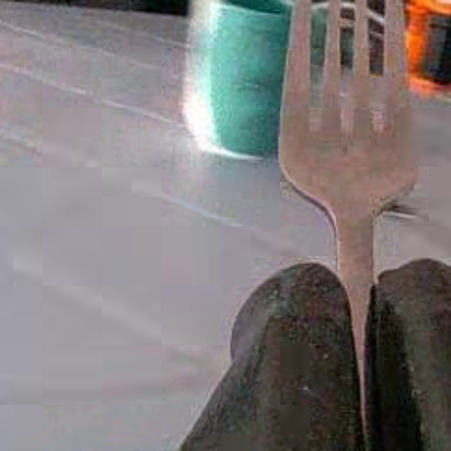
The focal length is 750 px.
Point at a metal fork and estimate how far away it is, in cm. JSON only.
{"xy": [347, 158], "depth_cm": 13.1}
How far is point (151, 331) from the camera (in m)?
0.286
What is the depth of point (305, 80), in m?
0.141
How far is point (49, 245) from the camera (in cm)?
33.1
